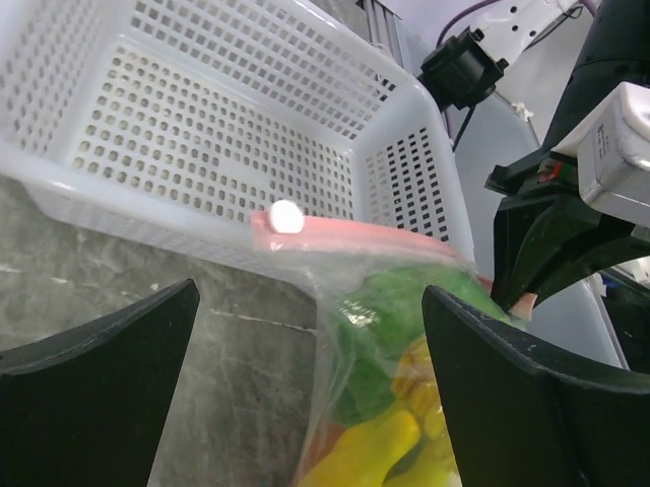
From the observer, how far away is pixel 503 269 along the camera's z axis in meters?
0.26

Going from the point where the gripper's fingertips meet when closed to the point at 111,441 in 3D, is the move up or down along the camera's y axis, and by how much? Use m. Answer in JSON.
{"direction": "down", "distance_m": 0.029}

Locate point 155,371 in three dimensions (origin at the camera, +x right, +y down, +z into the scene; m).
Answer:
(-0.049, 0.037, 0.116)

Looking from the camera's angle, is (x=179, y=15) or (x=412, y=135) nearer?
(x=179, y=15)

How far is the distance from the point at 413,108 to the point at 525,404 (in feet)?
1.32

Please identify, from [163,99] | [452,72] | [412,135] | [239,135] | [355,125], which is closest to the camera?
[163,99]

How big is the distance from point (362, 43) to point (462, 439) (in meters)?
0.40

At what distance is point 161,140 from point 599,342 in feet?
2.38

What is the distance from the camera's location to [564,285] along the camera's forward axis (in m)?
0.25

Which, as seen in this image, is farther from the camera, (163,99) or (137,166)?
(163,99)

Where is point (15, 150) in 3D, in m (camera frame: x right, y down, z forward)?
(-0.128, -0.040, 0.164)

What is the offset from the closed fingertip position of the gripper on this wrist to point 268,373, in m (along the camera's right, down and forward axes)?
(-0.036, 0.079, 0.150)

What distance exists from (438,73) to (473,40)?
0.178ft

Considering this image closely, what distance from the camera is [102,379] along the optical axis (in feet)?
0.29

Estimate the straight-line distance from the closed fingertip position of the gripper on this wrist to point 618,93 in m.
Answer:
0.15

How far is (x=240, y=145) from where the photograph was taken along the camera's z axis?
1.243 feet

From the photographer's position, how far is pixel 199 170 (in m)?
0.34

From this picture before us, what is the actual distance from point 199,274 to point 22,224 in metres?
0.11

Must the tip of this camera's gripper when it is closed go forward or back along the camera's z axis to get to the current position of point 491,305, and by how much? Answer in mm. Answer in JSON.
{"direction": "forward", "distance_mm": 101}

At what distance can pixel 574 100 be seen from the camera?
0.724ft

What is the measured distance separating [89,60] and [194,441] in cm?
29.3

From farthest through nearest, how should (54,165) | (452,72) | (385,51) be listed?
(385,51), (452,72), (54,165)

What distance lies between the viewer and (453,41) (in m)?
0.48

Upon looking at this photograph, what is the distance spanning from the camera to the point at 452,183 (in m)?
0.37

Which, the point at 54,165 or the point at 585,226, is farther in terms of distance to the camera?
the point at 585,226

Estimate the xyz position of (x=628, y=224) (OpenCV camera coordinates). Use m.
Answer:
(0.158, -0.011, 0.204)

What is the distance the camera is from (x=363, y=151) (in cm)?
46.1
